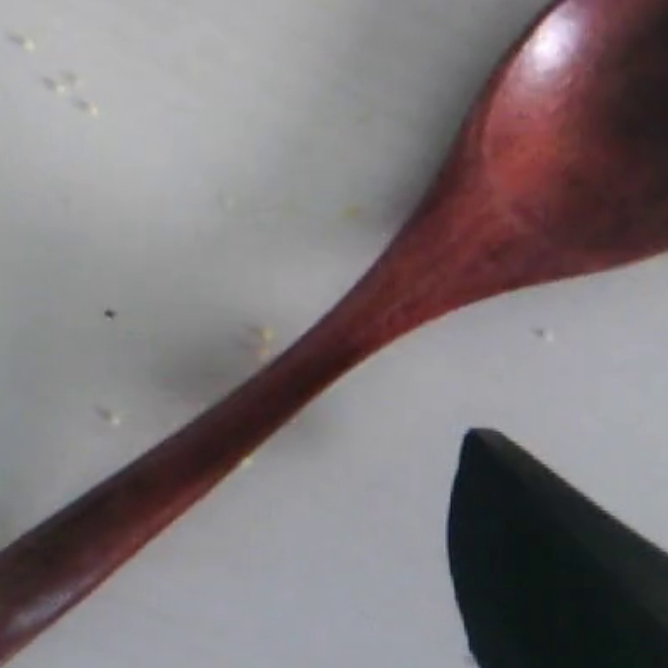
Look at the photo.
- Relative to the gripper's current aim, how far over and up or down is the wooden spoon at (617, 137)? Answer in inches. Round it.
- 2 inches to the right; 2 inches up
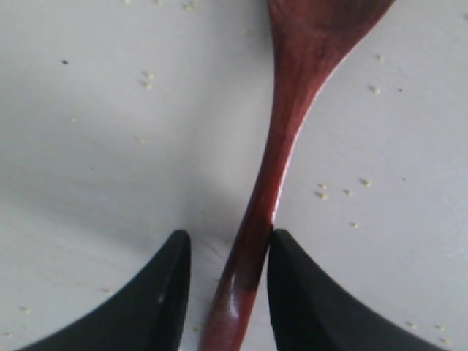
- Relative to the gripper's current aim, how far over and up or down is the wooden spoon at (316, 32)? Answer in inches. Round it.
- 1 inch to the right; 3 inches up
